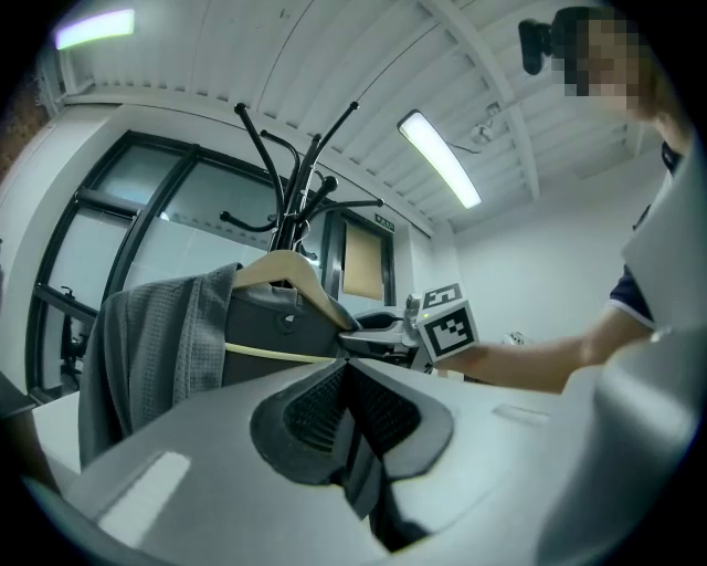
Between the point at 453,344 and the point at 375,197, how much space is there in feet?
6.341

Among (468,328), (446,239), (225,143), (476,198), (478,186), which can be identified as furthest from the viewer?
(446,239)

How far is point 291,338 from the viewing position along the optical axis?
20.5cm

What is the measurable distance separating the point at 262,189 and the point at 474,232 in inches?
109.43

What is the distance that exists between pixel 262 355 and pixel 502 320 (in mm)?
2389

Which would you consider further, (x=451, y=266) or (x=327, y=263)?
(x=451, y=266)

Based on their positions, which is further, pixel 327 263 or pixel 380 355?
pixel 327 263

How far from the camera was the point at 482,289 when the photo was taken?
1.829 metres

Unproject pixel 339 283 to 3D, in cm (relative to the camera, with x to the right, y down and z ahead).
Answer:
(-9.8, 4.6, 165.0)

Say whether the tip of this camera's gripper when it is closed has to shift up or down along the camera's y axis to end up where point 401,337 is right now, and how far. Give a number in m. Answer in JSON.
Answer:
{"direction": "down", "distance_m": 0.026}

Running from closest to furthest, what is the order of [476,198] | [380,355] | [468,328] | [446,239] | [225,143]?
[468,328] → [380,355] → [225,143] → [476,198] → [446,239]

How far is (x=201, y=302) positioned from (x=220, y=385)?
0.089m

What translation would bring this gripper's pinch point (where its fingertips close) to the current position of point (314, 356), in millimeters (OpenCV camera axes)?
(-56, 53, 104)

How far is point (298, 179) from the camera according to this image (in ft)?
1.039

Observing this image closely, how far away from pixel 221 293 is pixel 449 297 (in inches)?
10.49

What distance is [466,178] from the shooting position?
3.837 feet

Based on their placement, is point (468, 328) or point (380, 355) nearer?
point (468, 328)

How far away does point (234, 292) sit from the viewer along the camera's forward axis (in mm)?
179

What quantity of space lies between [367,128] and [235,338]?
1.856m

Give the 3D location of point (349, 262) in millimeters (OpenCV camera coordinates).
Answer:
(1, -178, 1794)

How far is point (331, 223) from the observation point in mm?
1789

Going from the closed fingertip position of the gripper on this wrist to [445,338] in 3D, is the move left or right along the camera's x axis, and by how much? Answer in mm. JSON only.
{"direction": "right", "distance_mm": 102}

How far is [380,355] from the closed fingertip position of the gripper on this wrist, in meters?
0.133

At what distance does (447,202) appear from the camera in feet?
6.640

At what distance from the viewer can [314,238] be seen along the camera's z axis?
1.729 meters

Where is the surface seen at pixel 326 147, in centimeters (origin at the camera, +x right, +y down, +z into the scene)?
(-23.4, -133.9, 143.5)

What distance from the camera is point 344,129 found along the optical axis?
127.4 centimetres
